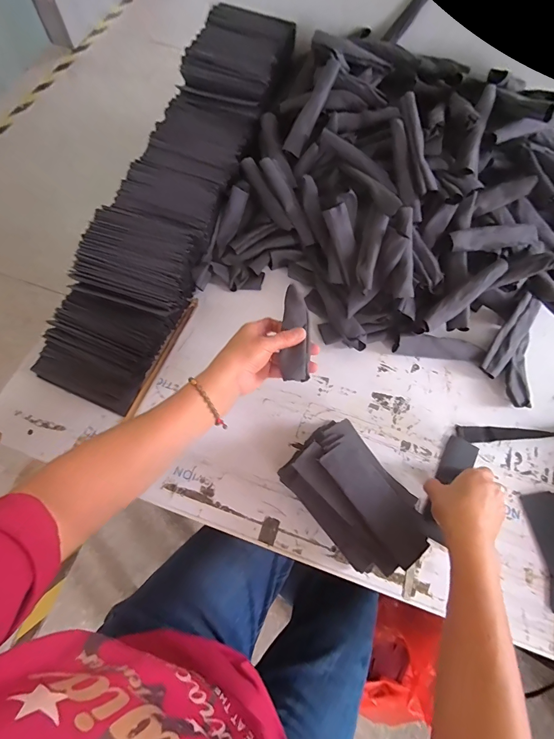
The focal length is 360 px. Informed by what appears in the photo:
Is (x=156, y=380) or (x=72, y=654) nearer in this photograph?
(x=72, y=654)

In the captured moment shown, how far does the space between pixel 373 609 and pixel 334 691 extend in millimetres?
156

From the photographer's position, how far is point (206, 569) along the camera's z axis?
0.52m

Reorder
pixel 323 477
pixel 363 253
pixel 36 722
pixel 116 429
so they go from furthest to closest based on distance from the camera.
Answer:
1. pixel 363 253
2. pixel 323 477
3. pixel 116 429
4. pixel 36 722

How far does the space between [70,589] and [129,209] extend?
1.12 metres

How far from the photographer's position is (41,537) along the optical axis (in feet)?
0.95

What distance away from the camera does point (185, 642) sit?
42.8 cm

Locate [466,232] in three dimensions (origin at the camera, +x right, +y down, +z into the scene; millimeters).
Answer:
(301, -217, 569)

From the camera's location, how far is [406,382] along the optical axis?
1.866 feet

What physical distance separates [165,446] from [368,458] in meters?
0.25

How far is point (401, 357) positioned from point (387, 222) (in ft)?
0.69

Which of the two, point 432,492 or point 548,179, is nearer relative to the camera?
point 432,492

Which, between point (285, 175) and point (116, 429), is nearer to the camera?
point (116, 429)

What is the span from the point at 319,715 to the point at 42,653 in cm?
41.0

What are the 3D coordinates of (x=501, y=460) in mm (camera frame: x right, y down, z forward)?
(330, 134, 527)

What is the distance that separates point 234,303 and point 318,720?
0.60 m

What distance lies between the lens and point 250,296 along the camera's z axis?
61.1cm

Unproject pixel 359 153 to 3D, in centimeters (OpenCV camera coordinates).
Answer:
(12.6, -33.0, 54.8)

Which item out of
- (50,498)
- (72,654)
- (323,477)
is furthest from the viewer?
(323,477)

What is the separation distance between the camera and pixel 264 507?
0.49 metres

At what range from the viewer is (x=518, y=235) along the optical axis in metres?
0.58

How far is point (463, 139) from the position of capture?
1.835 ft

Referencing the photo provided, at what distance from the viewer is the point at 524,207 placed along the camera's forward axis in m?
0.61
